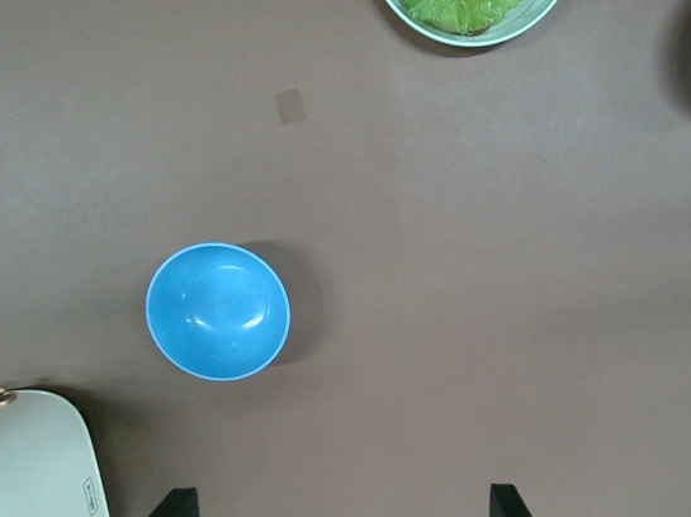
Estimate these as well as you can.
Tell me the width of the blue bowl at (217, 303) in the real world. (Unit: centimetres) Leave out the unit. 13.3
